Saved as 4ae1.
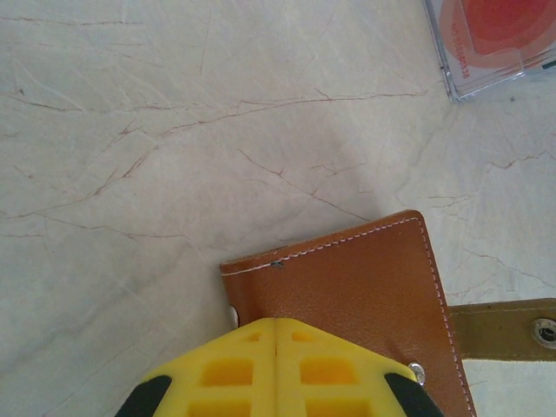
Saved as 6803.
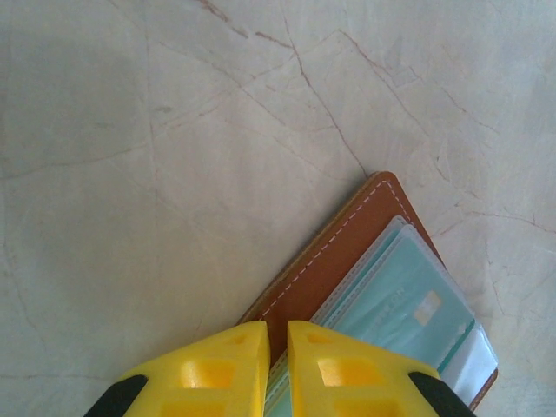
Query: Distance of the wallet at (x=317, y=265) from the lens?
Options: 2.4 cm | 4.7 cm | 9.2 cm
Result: 9.2 cm
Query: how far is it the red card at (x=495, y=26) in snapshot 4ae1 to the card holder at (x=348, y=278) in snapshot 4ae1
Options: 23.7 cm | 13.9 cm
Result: 13.9 cm
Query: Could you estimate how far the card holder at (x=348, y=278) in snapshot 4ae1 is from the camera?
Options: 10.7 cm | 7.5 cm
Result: 10.7 cm
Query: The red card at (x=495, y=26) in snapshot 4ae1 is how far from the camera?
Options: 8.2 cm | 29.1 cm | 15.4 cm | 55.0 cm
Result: 15.4 cm
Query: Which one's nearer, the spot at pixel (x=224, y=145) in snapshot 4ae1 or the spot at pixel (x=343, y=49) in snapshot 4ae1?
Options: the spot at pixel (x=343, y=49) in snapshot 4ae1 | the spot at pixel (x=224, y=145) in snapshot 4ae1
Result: the spot at pixel (x=224, y=145) in snapshot 4ae1
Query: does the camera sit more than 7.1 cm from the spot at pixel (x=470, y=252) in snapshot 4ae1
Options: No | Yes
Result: Yes
